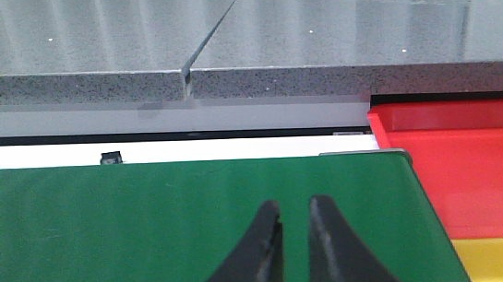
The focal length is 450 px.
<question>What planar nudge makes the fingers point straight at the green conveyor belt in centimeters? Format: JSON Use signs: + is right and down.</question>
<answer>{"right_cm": -13.4, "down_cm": 11.0}</answer>
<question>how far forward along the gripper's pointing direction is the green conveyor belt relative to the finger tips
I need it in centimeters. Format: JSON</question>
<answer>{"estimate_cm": 15.4}</answer>
